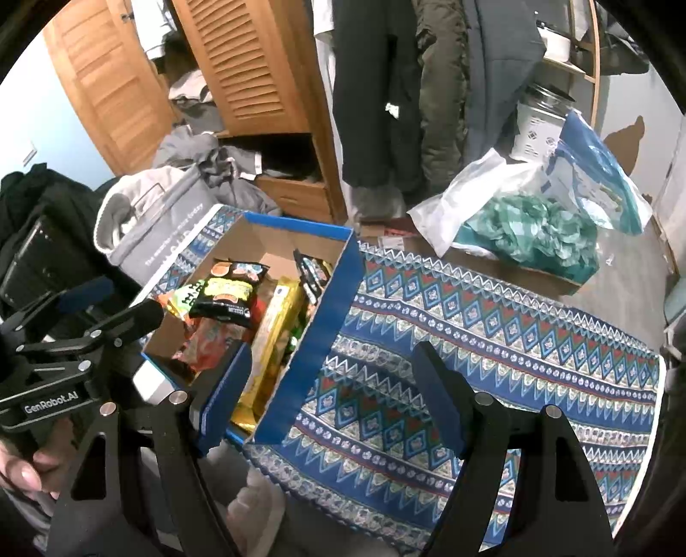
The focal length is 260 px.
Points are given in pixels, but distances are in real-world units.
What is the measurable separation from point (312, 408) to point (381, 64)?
2.084 ft

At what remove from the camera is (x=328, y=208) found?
0.938 meters

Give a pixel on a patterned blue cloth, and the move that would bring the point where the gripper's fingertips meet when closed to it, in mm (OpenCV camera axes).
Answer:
(472,343), offset (204, 60, 211)

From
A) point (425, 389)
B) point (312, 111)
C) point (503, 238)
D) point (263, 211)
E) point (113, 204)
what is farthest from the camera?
point (263, 211)

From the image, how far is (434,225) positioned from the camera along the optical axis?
1.695ft

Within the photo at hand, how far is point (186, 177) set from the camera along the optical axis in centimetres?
59.7

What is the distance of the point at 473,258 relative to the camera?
1.606 feet

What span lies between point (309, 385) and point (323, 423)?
5.8 cm

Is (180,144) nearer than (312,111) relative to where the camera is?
No

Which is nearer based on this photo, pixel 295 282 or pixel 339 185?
pixel 295 282

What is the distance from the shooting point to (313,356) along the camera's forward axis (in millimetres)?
327

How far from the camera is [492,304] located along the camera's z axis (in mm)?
356

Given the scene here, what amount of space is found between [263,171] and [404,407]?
1.005m

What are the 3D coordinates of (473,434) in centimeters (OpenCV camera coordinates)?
(4.3, 4.8, 6.2)

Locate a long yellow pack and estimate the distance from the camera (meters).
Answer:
(279, 326), 0.329 meters

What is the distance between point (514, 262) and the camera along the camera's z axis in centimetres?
44.8

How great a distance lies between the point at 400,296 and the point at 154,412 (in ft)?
1.194

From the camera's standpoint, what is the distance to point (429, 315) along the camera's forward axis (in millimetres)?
371

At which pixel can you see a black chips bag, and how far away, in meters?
(230, 296), 0.319 meters

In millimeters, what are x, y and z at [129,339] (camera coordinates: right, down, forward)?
(-108, 33, 108)
